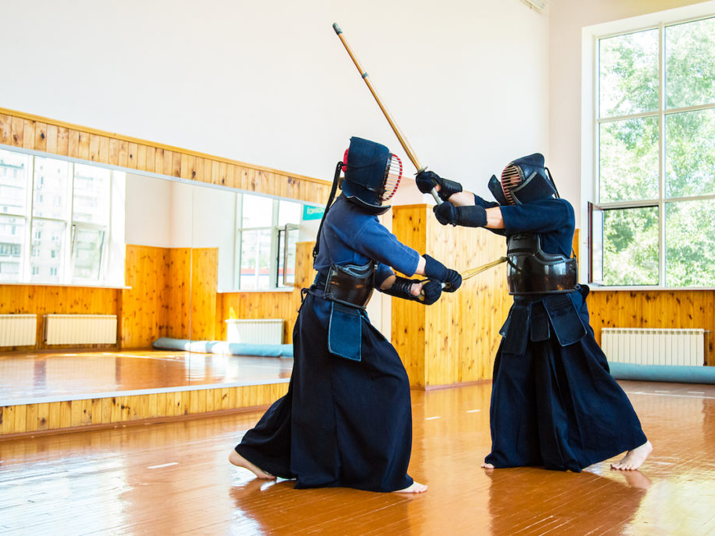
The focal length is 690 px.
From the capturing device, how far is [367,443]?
2.70 metres

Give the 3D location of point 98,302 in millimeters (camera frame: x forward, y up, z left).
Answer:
(4523, -230, 1723)

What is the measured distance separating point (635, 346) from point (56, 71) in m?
7.53

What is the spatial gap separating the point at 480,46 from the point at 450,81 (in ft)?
2.87

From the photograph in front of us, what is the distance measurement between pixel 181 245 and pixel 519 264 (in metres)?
2.70

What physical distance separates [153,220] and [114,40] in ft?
3.96

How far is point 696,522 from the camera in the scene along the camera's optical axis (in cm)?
242

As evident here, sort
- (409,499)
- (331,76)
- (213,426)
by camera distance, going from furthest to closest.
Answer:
(331,76) → (213,426) → (409,499)

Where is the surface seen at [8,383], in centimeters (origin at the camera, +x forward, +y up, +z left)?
(391, -67, 202)

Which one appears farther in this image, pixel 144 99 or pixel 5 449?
pixel 144 99

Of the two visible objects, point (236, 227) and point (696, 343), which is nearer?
point (236, 227)

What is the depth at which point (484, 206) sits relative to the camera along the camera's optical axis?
11.6ft

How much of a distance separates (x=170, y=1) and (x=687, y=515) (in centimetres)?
420

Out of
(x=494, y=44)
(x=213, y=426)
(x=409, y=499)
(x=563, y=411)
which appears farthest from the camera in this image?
(x=494, y=44)

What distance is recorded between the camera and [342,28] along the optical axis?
5.90 metres

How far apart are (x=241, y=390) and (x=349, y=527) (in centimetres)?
304

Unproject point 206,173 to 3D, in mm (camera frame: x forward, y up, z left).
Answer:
(4888, 681, 1086)

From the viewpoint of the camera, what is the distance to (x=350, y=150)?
2746mm

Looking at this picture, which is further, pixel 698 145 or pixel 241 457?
pixel 698 145

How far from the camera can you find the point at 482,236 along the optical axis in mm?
7848

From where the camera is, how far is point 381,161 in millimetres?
2737

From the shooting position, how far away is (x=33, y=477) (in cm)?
296

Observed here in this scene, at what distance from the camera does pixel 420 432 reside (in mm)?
4322
